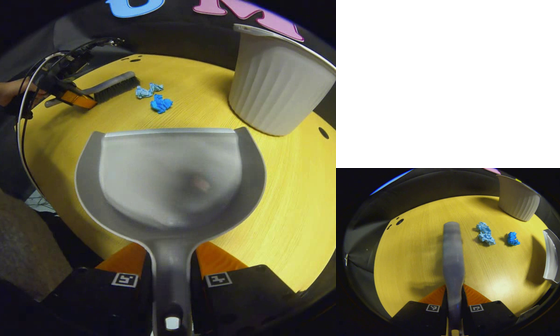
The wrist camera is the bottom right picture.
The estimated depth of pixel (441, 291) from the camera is 11.1 centimetres.
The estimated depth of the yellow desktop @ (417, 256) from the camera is 19.6 centimetres.
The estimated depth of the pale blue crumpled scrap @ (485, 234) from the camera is 17.1 centimetres.
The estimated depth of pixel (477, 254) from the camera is 16.9 centimetres.
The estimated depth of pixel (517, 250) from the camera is 14.8 centimetres.
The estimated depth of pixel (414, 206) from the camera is 31.1 centimetres.
